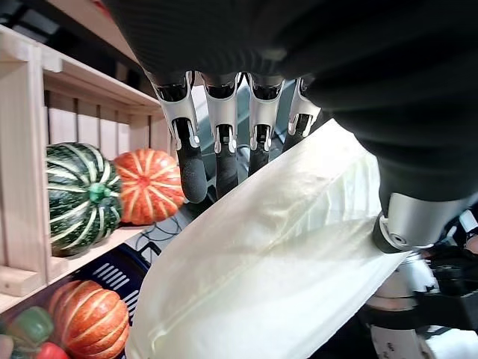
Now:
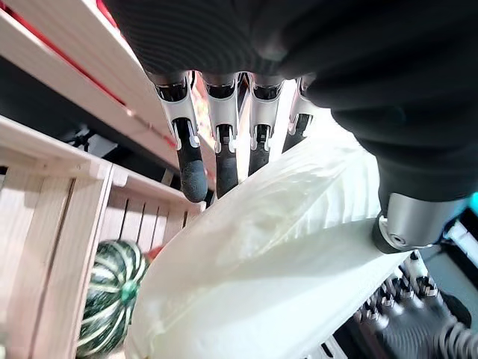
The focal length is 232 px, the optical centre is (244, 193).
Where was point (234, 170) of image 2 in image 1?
on the gripper
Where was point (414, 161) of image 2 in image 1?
on the gripper
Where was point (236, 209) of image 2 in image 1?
moved
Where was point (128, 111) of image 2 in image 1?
out of view
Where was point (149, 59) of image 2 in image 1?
on the gripper
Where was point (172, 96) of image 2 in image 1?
on the gripper
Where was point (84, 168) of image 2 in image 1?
[3, 49]
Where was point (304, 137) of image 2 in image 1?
moved
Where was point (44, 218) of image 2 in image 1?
out of view
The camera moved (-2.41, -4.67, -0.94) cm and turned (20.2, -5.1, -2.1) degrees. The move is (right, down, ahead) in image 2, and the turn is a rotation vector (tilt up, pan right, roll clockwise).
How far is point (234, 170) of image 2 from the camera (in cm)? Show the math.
Same point in image 1: it moves with the camera, so can't triangulate
Estimated depth: about 14.7 cm
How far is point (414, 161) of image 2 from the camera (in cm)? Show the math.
Same point in image 1: it moves with the camera, so can't triangulate
Estimated depth: about 6.6 cm
